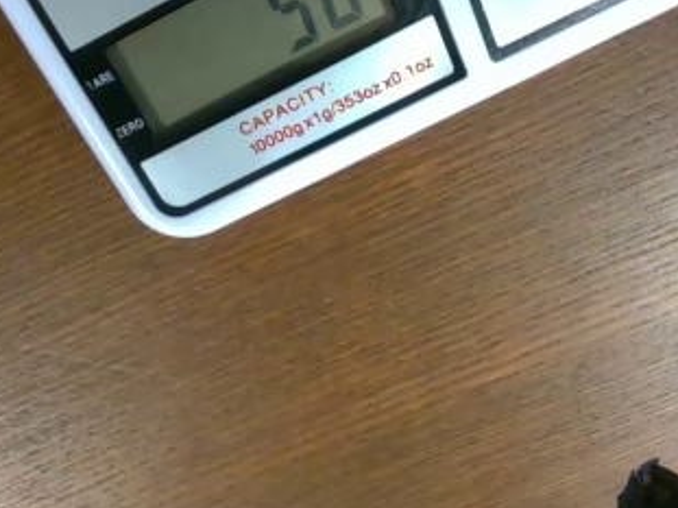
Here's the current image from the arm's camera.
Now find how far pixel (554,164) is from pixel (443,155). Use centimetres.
2.6 cm
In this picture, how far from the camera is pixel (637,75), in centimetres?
16.0 cm
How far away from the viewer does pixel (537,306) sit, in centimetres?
17.7 cm
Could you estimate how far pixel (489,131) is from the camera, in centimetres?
16.2 cm
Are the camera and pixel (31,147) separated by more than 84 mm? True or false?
True
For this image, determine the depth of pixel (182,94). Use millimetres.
137 mm
